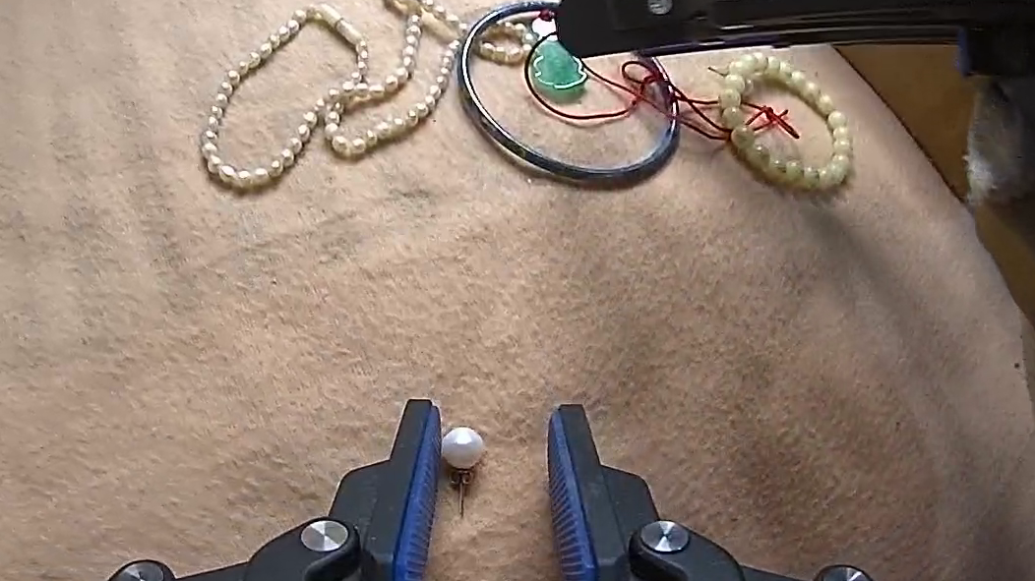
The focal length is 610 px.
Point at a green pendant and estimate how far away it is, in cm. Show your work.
Location: (555, 71)
Opposite edges: (534, 53), (581, 95)
Apparent size = sqrt((581 - 534)^2 + (95 - 53)^2) = 63 px
Real size: about 1.9 cm
Depth = focal length * real size / apparent size = 610 * 1.9 / 63 = 18.4 cm
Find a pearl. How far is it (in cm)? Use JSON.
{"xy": [462, 443], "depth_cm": 12.3}
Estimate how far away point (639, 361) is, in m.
0.14
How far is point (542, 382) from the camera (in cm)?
13.7
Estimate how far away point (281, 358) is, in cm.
12.7
